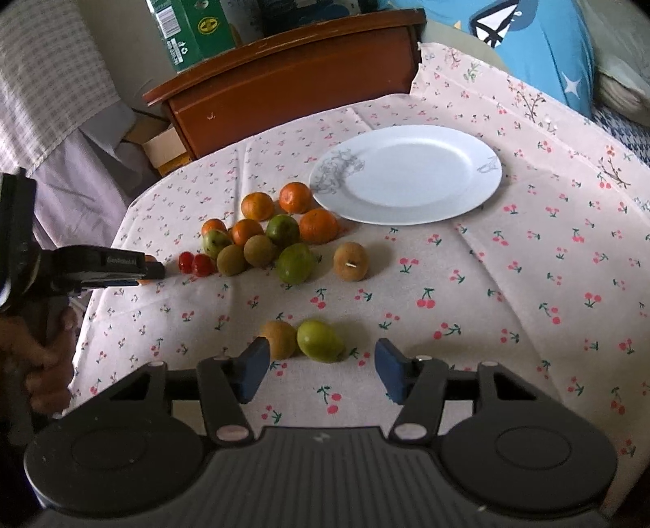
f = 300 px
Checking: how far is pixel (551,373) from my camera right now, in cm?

13.4 cm

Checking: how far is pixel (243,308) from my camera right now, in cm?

24.2 cm

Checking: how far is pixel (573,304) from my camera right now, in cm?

15.5 cm

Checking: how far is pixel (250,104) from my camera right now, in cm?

45.5 cm

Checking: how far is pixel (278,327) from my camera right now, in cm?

19.3 cm

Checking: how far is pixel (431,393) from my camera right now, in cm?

7.1 cm

